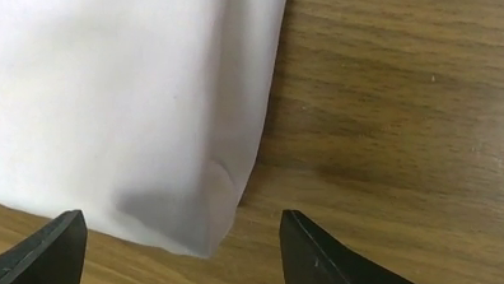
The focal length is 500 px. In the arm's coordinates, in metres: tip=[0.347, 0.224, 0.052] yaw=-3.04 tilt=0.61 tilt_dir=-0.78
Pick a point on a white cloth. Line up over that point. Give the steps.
White cloth: pixel (35, 28)
Where the gripper would land: (187, 213)
Gap right in the image: about -0.062 m
Gap up in the image: about 0.051 m
Image right, in the arm's axes = (cos(yaw), sin(yaw)) = (cos(-3.04), sin(-3.04)) = (-0.995, -0.101)
Image up, in the arm's axes = (-sin(yaw), cos(yaw)) = (0.101, -0.995)
Move = gap right * image right + gap up * image up = -0.062 * (-0.995, -0.101) + 0.051 * (0.101, -0.995) = (0.067, -0.044) m
Goal = tip + move = (0.347, 0.224) + (0.067, -0.044) = (0.414, 0.180) m
Length of the move = sqrt(0.067^2 + (-0.044)^2) = 0.080 m
Lined up before the move (within 0.02 m)? 0.080 >= 0.02, so no
